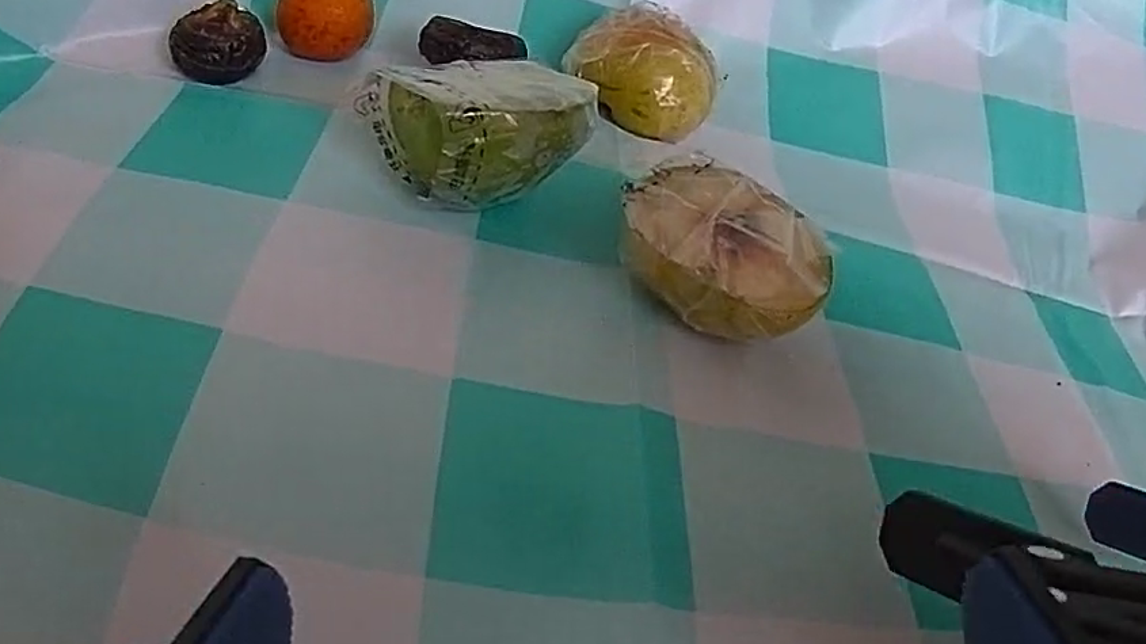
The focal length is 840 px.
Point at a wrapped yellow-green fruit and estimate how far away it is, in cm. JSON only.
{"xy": [644, 71], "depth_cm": 31.4}
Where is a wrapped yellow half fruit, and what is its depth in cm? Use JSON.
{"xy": [724, 269], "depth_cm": 22.2}
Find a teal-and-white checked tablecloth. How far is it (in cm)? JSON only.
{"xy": [578, 526], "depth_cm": 18.0}
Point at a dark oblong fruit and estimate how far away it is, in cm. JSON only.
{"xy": [471, 38], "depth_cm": 29.2}
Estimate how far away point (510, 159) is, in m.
0.23
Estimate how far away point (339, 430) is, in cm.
17.7
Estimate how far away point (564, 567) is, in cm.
17.0
